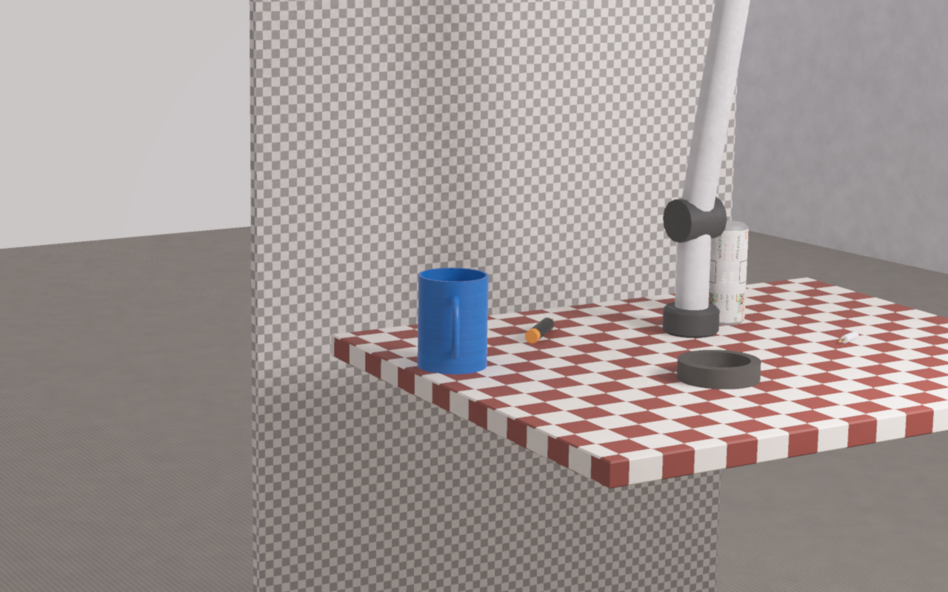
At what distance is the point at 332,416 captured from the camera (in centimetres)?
306.6

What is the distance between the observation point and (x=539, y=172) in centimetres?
316.5

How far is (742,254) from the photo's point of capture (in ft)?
9.42

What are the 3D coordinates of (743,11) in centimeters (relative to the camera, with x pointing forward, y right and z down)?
(269.8, 33.6, -35.4)

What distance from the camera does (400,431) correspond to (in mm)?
3128

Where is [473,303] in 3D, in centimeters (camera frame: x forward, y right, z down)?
(260.4, 0.0, 0.9)

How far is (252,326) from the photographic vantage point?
2990mm

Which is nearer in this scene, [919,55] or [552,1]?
[552,1]

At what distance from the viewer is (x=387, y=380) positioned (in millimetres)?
2683

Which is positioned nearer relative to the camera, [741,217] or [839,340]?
[839,340]

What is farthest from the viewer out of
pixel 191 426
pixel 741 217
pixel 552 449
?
pixel 741 217

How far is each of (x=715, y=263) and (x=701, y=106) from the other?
23.7 cm

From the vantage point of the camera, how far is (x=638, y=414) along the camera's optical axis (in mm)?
2454

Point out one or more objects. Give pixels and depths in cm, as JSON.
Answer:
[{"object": "mug", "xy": [452, 320], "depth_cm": 256.5}]

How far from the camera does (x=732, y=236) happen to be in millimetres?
2859

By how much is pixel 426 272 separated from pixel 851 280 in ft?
13.82

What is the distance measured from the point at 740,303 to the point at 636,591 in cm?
70.2

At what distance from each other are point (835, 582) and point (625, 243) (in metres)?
1.07
